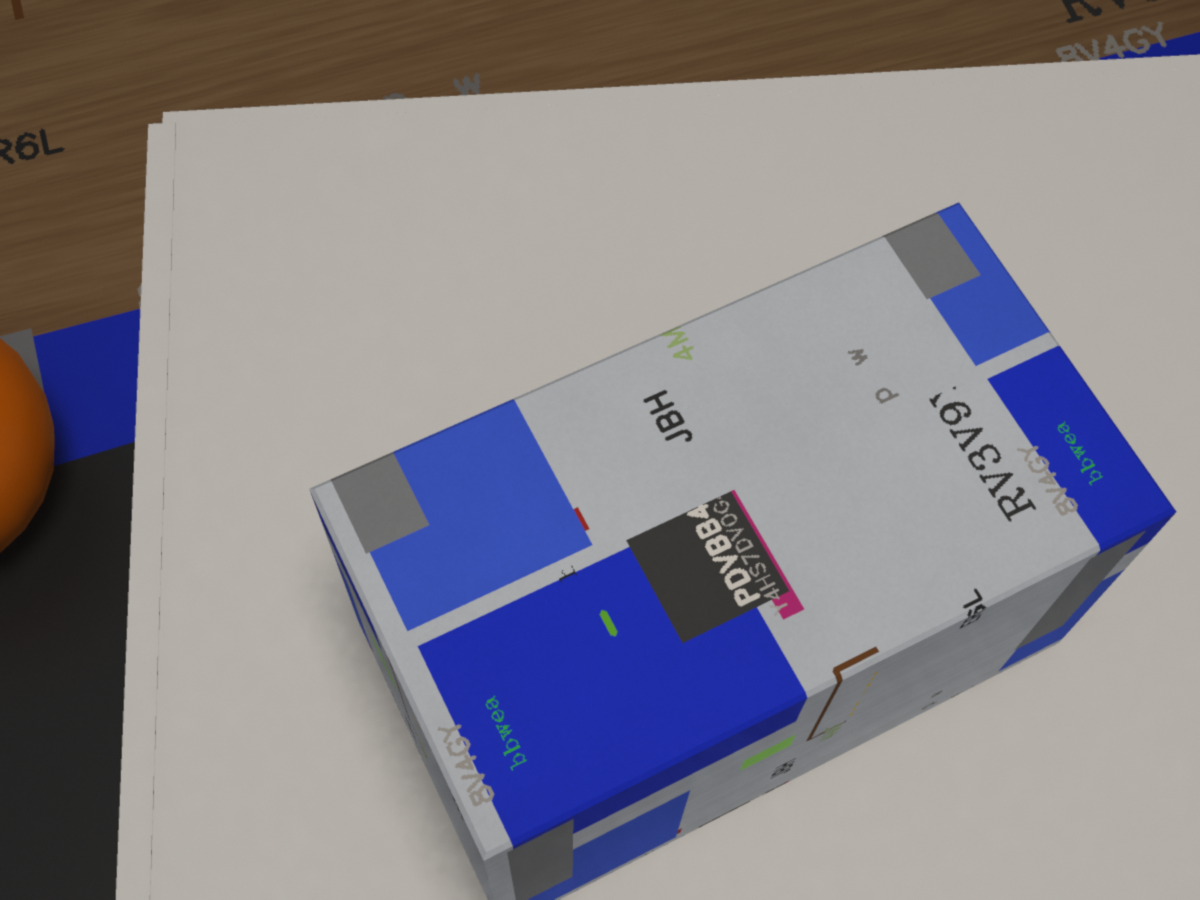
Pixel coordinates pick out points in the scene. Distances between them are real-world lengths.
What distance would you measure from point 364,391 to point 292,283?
1.25 inches

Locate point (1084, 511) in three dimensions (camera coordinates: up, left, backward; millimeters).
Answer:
(-10, -78, -259)

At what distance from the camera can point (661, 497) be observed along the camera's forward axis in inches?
10.20

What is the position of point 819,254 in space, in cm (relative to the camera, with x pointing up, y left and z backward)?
(4.4, -4.9, -36.1)

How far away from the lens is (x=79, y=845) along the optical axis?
18.64 inches

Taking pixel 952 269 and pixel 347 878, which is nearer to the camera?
pixel 952 269

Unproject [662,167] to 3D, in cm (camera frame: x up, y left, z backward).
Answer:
(6.5, -1.4, -37.0)

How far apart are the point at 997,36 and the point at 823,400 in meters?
0.385

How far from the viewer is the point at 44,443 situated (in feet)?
1.579

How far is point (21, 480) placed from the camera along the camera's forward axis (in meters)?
0.471

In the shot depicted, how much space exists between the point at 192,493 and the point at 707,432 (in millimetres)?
124

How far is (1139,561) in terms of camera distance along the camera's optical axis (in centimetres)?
33.2

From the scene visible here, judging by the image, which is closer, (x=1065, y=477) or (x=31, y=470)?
(x=1065, y=477)

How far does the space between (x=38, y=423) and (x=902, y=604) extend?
31.4 cm

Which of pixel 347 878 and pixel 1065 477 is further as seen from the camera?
pixel 347 878

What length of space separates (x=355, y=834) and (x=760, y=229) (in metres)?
0.159

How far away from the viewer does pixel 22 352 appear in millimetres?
542

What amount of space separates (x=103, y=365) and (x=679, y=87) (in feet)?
0.827

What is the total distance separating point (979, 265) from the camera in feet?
0.913

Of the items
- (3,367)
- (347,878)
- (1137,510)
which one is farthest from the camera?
(3,367)

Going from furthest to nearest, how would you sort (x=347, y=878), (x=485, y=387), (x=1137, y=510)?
(x=485, y=387) → (x=347, y=878) → (x=1137, y=510)

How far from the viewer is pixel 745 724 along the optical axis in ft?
0.801

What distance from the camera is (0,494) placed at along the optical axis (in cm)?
46.5
